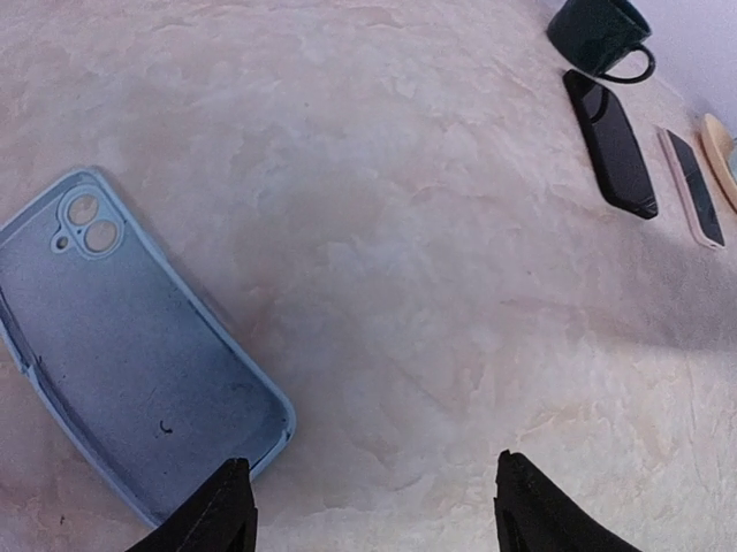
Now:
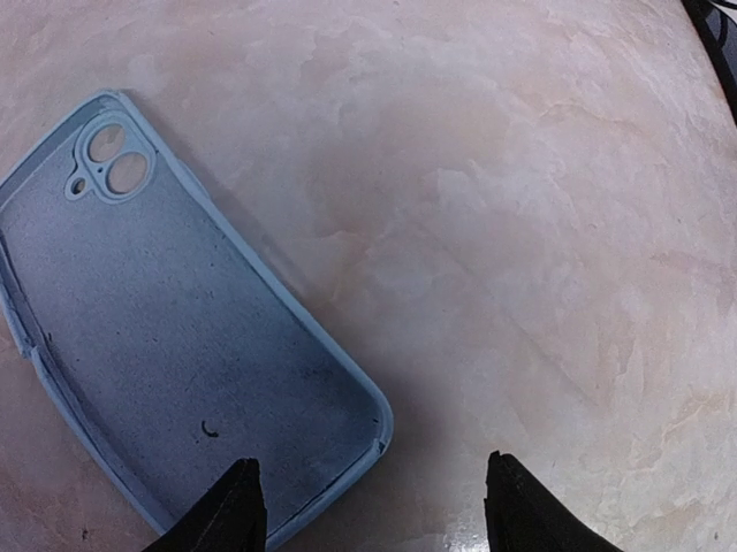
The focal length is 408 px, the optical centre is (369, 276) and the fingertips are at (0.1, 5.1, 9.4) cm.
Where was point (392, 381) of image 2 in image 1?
[295, 392]
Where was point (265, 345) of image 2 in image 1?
[205, 366]
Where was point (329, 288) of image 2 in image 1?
[250, 327]
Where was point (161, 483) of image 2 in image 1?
[129, 470]
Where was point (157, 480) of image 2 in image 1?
[126, 467]
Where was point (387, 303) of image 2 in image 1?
[290, 337]
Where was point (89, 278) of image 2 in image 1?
[73, 315]
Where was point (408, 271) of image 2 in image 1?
[304, 316]
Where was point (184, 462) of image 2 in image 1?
[147, 453]
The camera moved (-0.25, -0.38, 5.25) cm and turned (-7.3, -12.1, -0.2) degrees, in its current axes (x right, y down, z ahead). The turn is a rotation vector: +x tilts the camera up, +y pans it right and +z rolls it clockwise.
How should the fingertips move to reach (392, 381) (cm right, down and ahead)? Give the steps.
In image 1: (295, 392)
Lens distortion: too large to triangulate
Depth by eye ≈ 11.6 cm
Right of the camera = (x - centre x) · depth / focal length = (392 - 369) · 11.6 / 408 = 0.7 cm
Down from the camera = (y - centre y) · depth / focal length = (381 - 276) · 11.6 / 408 = 3.0 cm
Offset = (right, down, depth) - fingertips = (0.7, 3.0, 11.6) - (0.1, 5.1, 9.4) = (0.6, -2.1, 2.2) cm
Between the fingers? no
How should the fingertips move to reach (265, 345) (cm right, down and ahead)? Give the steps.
In image 1: (205, 366)
Lens distortion: too large to triangulate
Depth by eye ≈ 11.2 cm
Right of the camera ≈ -3.0 cm
Down from the camera ≈ 2.0 cm
Offset = (right, down, depth) - fingertips = (-3.0, 2.0, 11.2) - (0.1, 5.1, 9.4) = (-3.1, -3.1, 1.8) cm
Between the fingers? no
